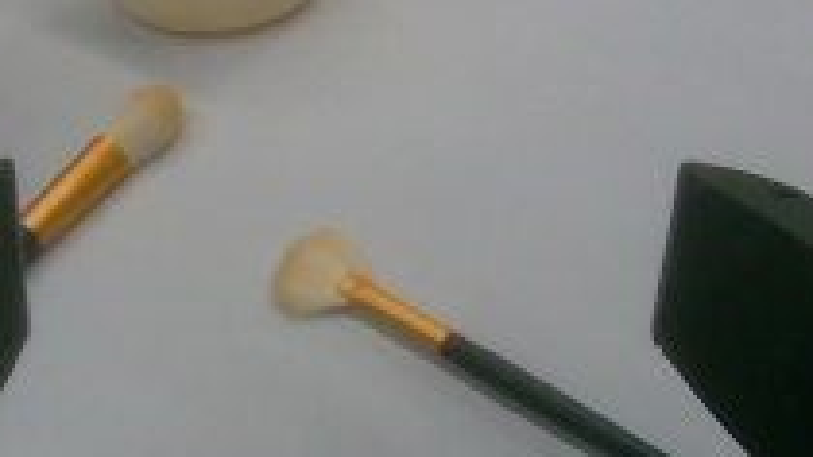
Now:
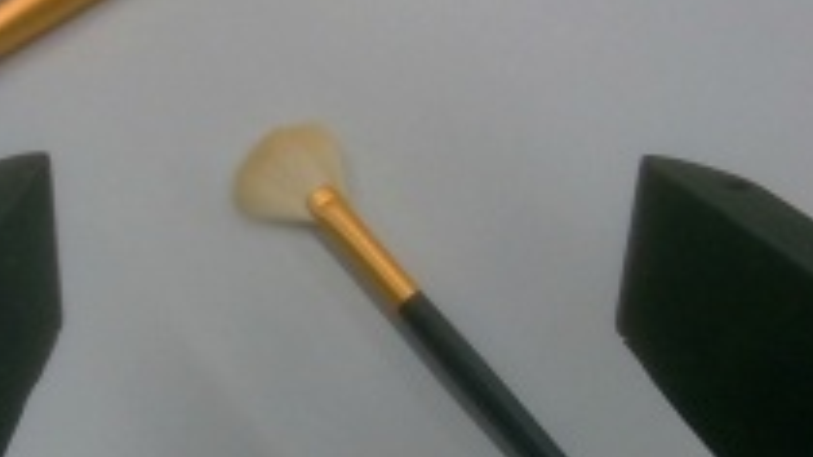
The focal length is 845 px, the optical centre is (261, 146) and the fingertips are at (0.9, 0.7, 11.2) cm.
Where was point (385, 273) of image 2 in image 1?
[419, 325]
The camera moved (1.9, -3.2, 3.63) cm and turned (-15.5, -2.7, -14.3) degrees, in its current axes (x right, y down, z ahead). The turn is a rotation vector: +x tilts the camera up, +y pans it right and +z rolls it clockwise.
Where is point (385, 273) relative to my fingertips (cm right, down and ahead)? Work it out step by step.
Match in image 1: (419, 325)
Lens distortion: small
Without the rotation = (419, 325) rotated by (15.5, 2.7, 14.3) degrees = (435, 134)
Shift in y = 134 - 273 = -139 px
Pixels from centre = 134 - 146 = -12 px
Depth = (focal length * move down - pixels from centre * move ahead) / shift = (845 * (-3.2) - (-12) * 3.63) / (-139) = (-2704 - (-43.56)) / (-139) = -2660.44 / (-139) = 19.1 cm
Right of the camera = (x - centre x) * depth / focal length = (385 - 261) * 19.1 / 845 = 2.8 cm
Down from the camera = (y - centre y) * depth / focal length = (273 - 146) * 19.1 / 845 = 2.9 cm
Offset = (right, down, depth) - fingertips = (2.8, 2.9, 19.1) - (0.9, 0.7, 11.2) = (1.9, 2.2, 7.9) cm
Between the fingers? no
